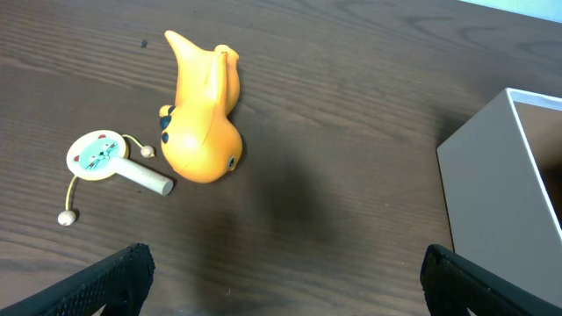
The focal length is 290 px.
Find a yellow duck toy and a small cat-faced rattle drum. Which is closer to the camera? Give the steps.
Yellow duck toy: at (202, 140), depth ~ 22.1 cm
Small cat-faced rattle drum: at (98, 153), depth ~ 26.0 cm
Depths: 22.1 < 26.0
Closer: yellow duck toy
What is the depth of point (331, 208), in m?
0.28
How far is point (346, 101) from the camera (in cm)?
34.6
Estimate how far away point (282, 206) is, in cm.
26.8
